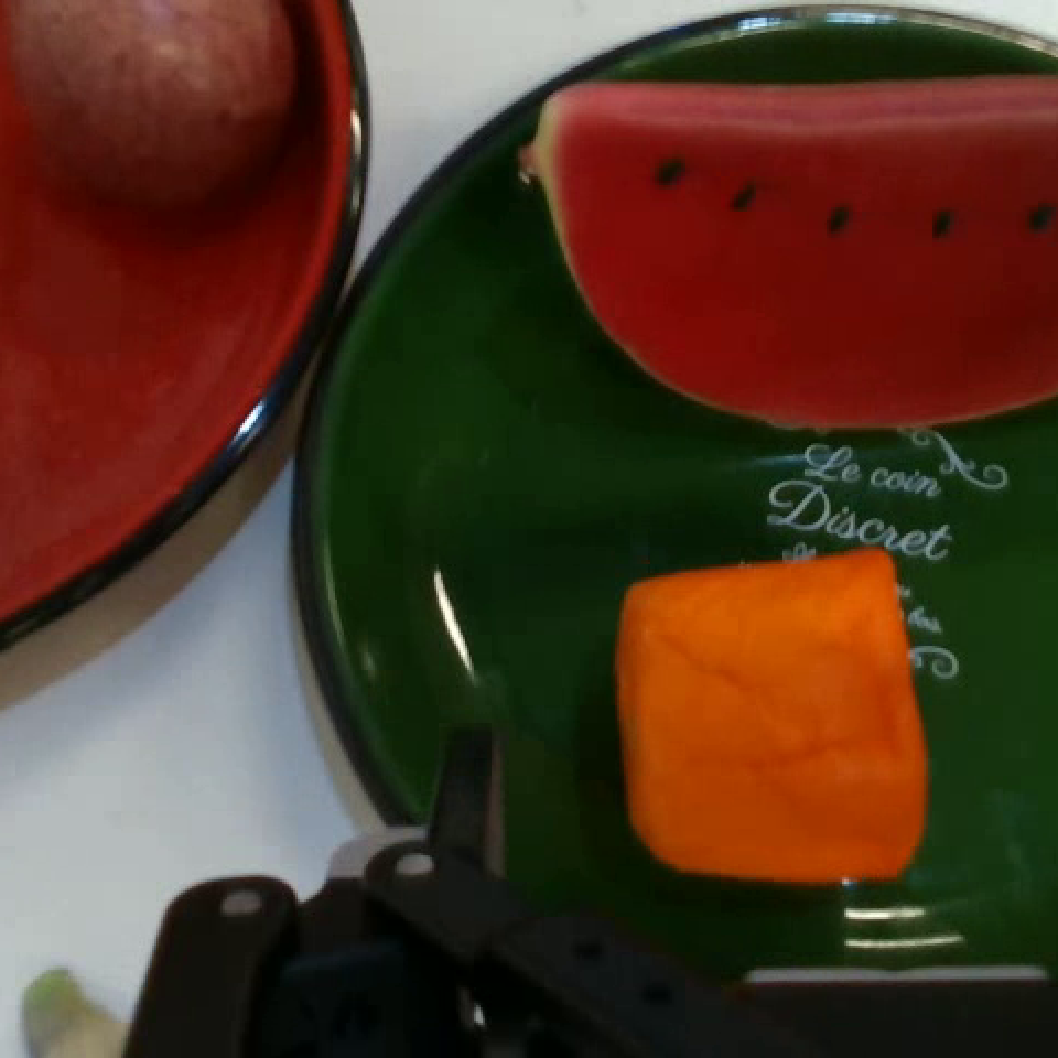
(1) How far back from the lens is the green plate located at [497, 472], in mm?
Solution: 290 millimetres.
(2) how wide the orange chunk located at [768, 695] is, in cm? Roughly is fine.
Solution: 5 centimetres.
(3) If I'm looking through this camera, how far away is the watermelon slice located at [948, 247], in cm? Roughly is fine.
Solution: 25 centimetres.
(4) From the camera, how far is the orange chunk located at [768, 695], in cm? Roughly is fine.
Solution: 22 centimetres.
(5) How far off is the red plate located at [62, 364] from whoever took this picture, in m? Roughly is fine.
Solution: 0.31 metres.
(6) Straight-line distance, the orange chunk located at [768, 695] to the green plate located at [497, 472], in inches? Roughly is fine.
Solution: 4 inches.
